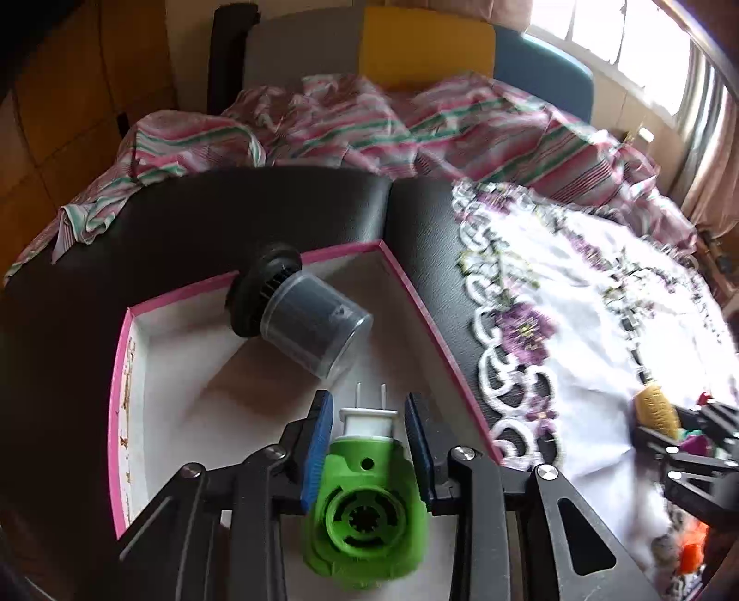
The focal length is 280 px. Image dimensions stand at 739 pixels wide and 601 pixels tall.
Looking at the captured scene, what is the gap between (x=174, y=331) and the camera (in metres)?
0.167

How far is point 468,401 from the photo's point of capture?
12.1cm

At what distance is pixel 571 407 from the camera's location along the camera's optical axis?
0.152 m

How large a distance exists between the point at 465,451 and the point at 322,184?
1.025 feet

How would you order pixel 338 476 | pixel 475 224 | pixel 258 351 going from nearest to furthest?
pixel 338 476 → pixel 258 351 → pixel 475 224

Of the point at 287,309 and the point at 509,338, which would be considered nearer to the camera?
the point at 287,309

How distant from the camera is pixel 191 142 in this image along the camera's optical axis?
1.234 ft

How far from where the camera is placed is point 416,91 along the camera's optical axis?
22.14 inches

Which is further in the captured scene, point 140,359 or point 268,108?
point 268,108

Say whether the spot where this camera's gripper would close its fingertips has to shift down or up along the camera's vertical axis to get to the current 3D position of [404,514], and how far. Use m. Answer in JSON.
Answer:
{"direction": "down", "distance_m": 0.034}

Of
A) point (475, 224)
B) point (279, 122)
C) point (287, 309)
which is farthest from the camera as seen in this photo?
point (279, 122)

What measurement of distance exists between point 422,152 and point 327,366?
1.525 feet

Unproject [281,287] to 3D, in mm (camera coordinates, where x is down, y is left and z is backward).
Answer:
(-18, 41, -133)

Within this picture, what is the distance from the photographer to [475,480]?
0.064 meters

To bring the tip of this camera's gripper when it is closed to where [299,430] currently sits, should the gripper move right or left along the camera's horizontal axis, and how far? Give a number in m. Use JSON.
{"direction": "left", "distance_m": 0.023}

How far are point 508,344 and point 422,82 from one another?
0.773m

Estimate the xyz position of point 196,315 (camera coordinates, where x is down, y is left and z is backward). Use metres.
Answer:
(-0.006, 0.116, -0.169)

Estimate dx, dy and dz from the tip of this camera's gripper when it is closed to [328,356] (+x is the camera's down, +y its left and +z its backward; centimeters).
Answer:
(-2.0, 1.8, -0.2)

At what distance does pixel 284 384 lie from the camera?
6.09 inches

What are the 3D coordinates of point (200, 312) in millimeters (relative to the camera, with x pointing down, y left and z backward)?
(-8, 112, -169)

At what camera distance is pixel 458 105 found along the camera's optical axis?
0.448 metres

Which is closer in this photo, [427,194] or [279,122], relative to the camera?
[427,194]

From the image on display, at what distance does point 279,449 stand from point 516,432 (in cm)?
13.4

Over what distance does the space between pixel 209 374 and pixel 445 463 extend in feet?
0.476

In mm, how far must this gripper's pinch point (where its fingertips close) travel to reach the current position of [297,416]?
42

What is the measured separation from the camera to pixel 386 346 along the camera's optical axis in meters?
0.169

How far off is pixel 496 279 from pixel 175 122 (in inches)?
25.33
